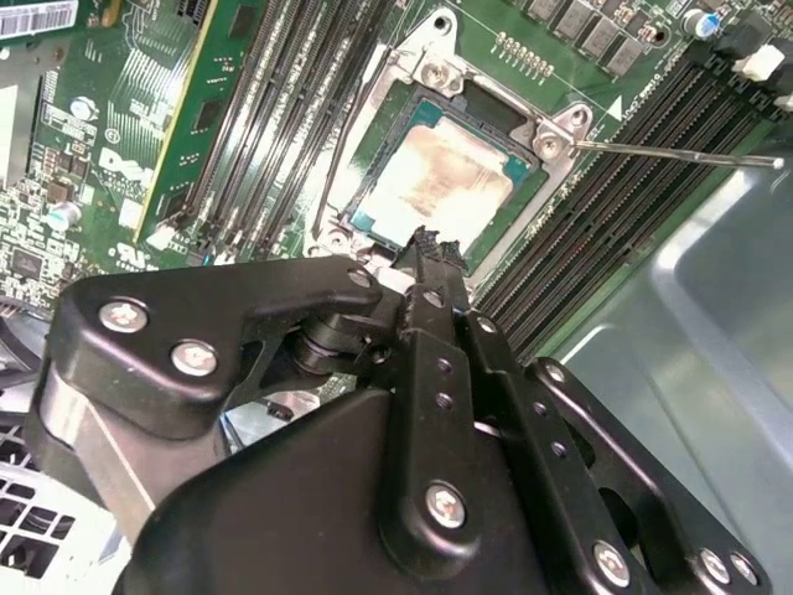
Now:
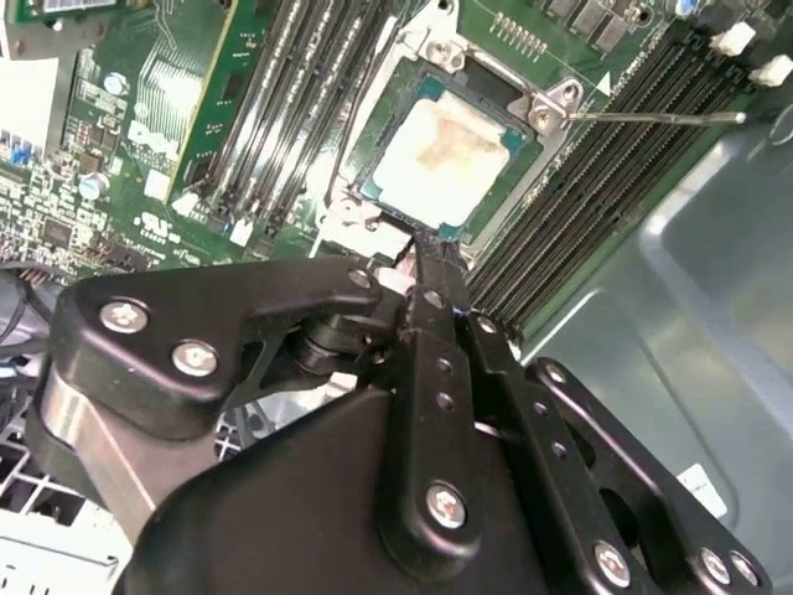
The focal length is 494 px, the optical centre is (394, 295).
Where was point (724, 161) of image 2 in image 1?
[745, 190]
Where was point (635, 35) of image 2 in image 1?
[649, 56]
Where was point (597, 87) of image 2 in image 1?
[608, 112]
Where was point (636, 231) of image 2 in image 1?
[648, 262]
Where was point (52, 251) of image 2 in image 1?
[22, 282]
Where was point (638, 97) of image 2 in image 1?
[652, 123]
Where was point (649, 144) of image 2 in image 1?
[662, 174]
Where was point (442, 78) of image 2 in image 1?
[439, 103]
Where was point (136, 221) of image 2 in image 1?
[111, 252]
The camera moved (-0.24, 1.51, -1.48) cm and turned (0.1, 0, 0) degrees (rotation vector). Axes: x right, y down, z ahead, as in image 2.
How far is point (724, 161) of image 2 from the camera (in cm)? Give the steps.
Match in image 1: (745, 190)
Lens distortion: small
Corrected for the turn = (745, 190) rotated by (-0.1, 0, 0) degrees = (745, 191)
Disparity in y = 191 − 161 = 30 px
Pixels from centre = 191 − 295 = -104 px
Depth = (focal length × move down − pixels from centre × move ahead) / disparity = (494 × 1.51 − (-104) × (-1.48)) / 30 = (745.94 − 153.92) / 30 = 592.02 / 30 = 19.7 cm
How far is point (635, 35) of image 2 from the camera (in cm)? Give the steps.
Match in image 1: (649, 56)
Lens distortion: small
Corrected for the turn = (649, 56) rotated by (-0.1, 0, 0) degrees = (649, 57)
Disparity in y = 57 − 35 = 22 px
Pixels from centre = 57 − 295 = -238 px
Depth = (focal length × move down − pixels from centre × move ahead) / disparity = (494 × 1.51 − (-238) × (-1.48)) / 22 = (745.94 − 352.24) / 22 = 393.7 / 22 = 17.9 cm
